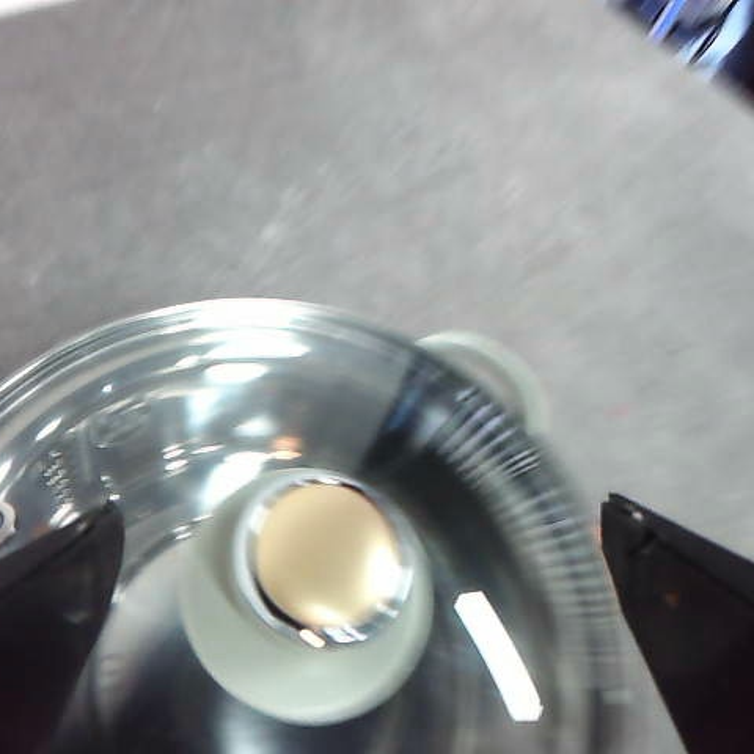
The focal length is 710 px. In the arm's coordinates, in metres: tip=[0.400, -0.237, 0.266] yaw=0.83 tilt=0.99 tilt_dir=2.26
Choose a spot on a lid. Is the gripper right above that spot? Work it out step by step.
Lid: at (363, 572)
Spot straight below the gripper: (317, 614)
Gap right in the picture ≈ 0.011 m
Gap up in the picture ≈ 0.012 m
Picture right, in the arm's axes = (cos(yaw), sin(yaw)) = (cos(0.83), sin(0.83)) = (0.675, 0.738)
Picture up, in the arm's axes = (-sin(yaw), cos(yaw)) = (-0.738, 0.675)
Move = gap right · picture right + gap up · picture up = 0.011 · (0.675, 0.738) + 0.012 · (-0.738, 0.675) = (-0.001, 0.016) m
Goal = tip + move = (0.400, -0.237) + (-0.001, 0.016) = (0.399, -0.221) m
Distance to move = √((-0.001)² + 0.016²) = 0.016 m
Lined up (within 0.02 m)? 0.016 < 0.02, so yes
